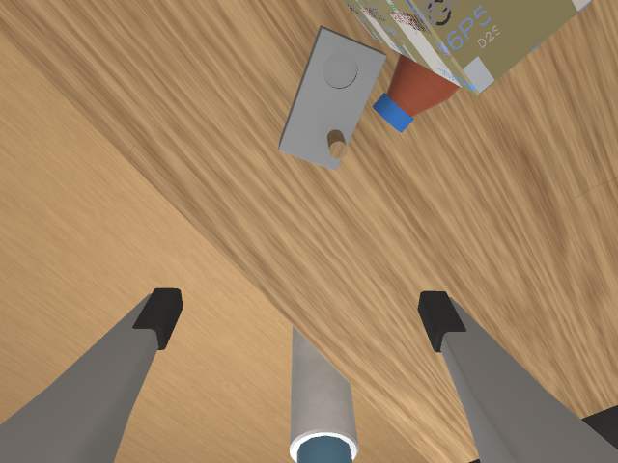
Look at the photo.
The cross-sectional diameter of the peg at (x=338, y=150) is 13 mm.
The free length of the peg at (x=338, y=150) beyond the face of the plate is 29 mm.
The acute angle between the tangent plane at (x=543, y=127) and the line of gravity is 90 deg.
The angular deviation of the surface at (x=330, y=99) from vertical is 90 deg.
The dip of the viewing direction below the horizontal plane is 60 deg.
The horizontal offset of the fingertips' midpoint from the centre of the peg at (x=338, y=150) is 34 mm.
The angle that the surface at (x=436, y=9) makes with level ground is 0 deg.
